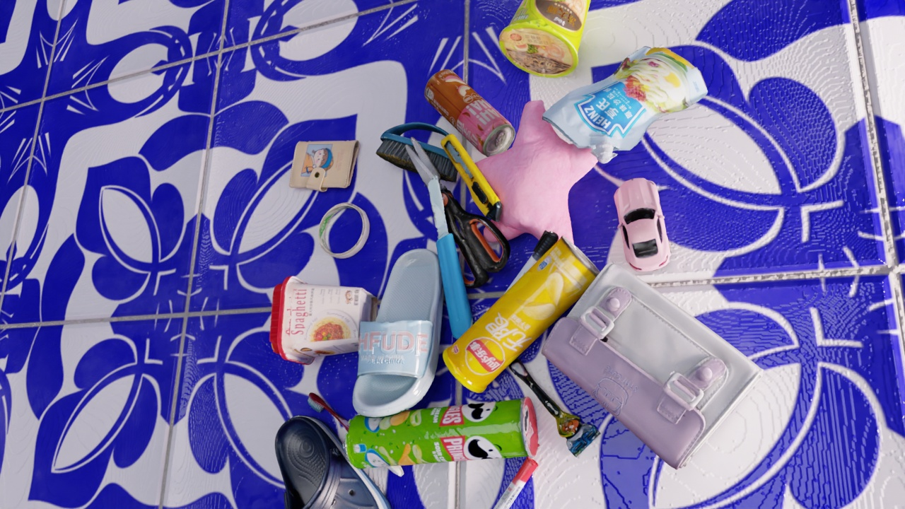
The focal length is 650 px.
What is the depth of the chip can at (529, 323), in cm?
79.8
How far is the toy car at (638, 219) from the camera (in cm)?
79.5
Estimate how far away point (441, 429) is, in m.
0.77
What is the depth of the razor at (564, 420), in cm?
79.5
